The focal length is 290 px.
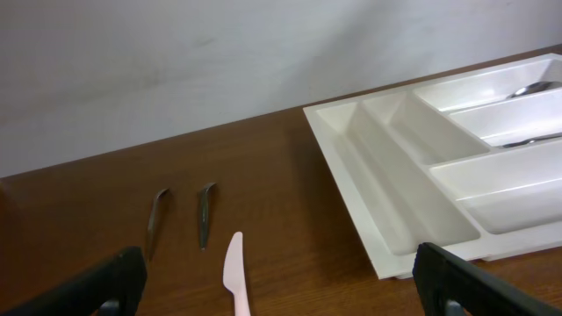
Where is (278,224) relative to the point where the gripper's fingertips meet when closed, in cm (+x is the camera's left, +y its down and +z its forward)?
(0.3, 4.4, 24.5)

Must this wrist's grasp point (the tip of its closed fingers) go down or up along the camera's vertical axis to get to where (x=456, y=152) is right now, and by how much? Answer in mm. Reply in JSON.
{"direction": "up", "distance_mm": 42}

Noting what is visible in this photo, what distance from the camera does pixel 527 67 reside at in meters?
0.47

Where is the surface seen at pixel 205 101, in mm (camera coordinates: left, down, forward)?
(155, -117, 581)

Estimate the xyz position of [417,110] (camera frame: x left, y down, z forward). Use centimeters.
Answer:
(-20.8, -7.5, 43.6)

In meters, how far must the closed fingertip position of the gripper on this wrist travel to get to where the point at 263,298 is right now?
0.20

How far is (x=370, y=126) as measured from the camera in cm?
42.3

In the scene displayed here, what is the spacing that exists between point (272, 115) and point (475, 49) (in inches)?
18.46

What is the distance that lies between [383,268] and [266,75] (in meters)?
0.45

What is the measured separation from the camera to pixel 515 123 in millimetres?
398

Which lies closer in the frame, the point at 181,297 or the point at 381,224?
the point at 181,297

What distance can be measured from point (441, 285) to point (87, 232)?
0.45 m

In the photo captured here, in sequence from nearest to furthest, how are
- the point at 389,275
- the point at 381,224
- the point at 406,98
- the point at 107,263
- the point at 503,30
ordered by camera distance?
the point at 107,263, the point at 389,275, the point at 381,224, the point at 406,98, the point at 503,30

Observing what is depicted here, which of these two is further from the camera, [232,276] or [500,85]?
[500,85]

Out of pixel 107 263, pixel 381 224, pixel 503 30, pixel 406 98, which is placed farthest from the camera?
pixel 503 30

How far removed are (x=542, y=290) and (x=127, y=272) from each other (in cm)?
29.9

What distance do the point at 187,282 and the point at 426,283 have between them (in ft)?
0.88

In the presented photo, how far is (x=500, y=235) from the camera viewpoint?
224mm

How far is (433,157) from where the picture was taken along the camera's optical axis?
386 mm

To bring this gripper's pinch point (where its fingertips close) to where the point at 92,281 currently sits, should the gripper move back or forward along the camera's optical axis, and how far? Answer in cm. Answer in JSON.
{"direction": "back", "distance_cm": 2.5}

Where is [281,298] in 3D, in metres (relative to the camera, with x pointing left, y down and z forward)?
(0.001, 0.129, 0.262)

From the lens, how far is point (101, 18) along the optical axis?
48.0 cm

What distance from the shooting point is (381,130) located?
1.274 ft

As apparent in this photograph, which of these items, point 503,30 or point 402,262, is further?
point 503,30

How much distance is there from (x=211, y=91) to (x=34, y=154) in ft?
1.26

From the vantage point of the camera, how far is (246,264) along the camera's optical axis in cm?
30.1

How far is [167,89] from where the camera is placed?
55.6 cm
